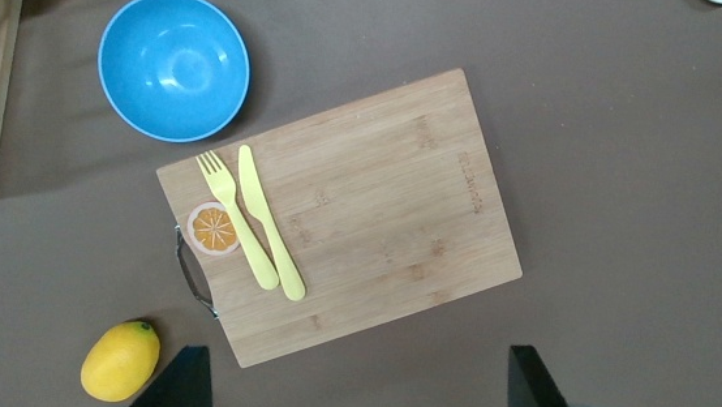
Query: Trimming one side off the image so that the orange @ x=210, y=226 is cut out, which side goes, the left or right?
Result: left
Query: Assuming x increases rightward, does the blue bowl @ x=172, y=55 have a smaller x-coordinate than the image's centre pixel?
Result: yes
